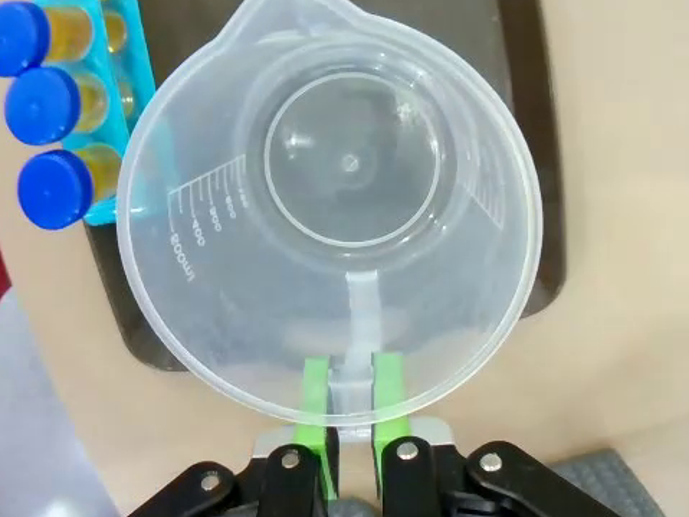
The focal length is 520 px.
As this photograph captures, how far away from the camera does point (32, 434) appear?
4.940 feet

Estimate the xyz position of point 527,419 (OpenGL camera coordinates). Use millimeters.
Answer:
(146, -127, -385)

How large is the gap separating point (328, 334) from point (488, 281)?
2.04 inches

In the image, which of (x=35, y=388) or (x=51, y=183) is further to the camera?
(x=35, y=388)

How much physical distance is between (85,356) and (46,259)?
0.079 metres

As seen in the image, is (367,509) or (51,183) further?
(367,509)

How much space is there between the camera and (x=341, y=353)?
147mm

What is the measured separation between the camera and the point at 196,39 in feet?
0.915

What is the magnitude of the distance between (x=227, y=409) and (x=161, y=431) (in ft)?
0.201

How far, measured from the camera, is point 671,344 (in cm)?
36.8

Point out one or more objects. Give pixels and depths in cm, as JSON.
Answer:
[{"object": "blue rack", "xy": [120, 25], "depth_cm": 24.1}]

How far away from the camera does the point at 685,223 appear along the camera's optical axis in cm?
33.3

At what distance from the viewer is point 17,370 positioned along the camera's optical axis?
141.5 centimetres

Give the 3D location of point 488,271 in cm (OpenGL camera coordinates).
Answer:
(3.8, -0.4, -13.6)

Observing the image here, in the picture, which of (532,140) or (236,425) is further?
(236,425)

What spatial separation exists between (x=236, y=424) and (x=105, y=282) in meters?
0.151

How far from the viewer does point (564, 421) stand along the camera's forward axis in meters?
0.388

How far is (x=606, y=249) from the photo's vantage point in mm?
338
